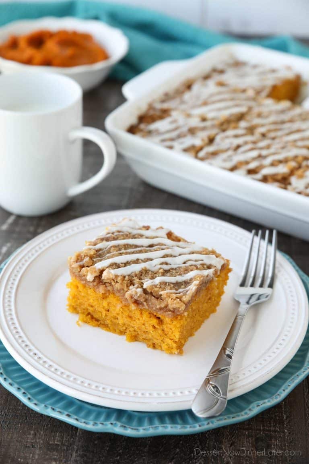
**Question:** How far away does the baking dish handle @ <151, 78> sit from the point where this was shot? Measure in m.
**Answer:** 0.950

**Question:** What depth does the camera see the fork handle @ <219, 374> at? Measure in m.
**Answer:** 0.577

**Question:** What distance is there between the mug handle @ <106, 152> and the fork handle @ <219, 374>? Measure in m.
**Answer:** 0.280

